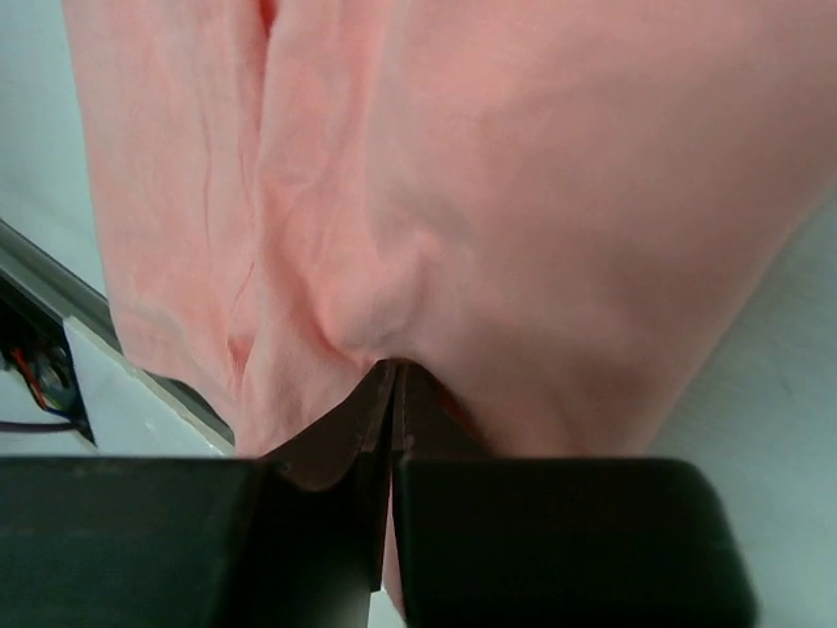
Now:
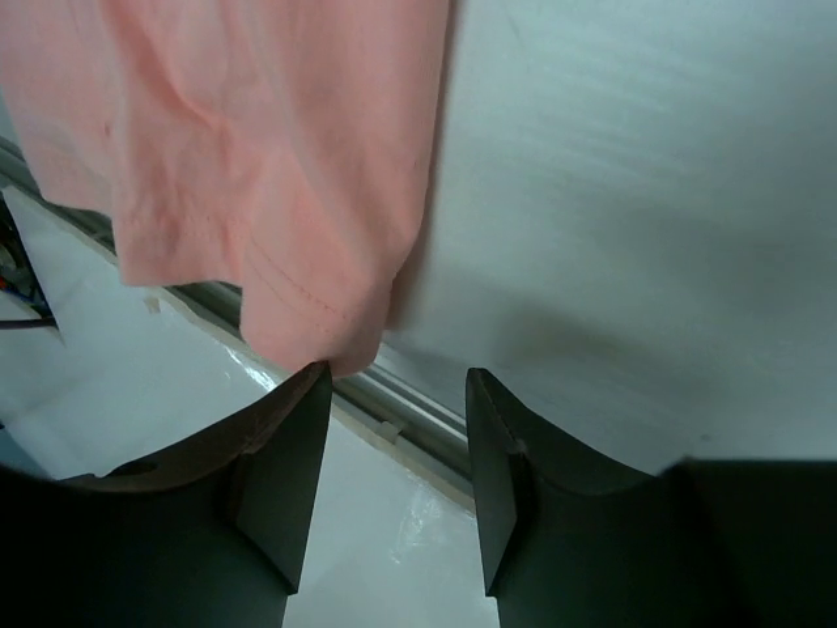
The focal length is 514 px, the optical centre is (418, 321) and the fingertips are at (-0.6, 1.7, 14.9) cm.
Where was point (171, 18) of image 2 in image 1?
[335, 266]
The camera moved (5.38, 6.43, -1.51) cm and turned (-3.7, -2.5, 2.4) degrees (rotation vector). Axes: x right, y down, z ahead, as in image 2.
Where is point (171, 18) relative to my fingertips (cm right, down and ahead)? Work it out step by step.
In image 1: (335, 266)
Lens distortion: small
Corrected for the turn = (335, 266) rotated by (3.7, 2.5, -2.4) degrees = (354, 236)
Shift in y = 236 - 18 = 218 px
Pixels from centre = 236 - 321 = -85 px
Depth = (focal length * move down - pixels from centre * move ahead) / shift = (514 * 6.43 - (-85) * (-1.51)) / 218 = (3305.02 - 128.35) / 218 = 3176.67 / 218 = 14.6 cm
Right of the camera = (x - centre x) * depth / focal length = (171 - 418) * 14.6 / 514 = -7.0 cm
Down from the camera = (y - centre y) * depth / focal length = (18 - 321) * 14.6 / 514 = -8.6 cm
From the fingertips = (right, down, depth) - fingertips = (-7.0, -8.6, 14.6) - (-0.6, 1.7, 14.9) = (-6.4, -10.3, -0.3) cm
Would the fingertips close on that exact spot? no
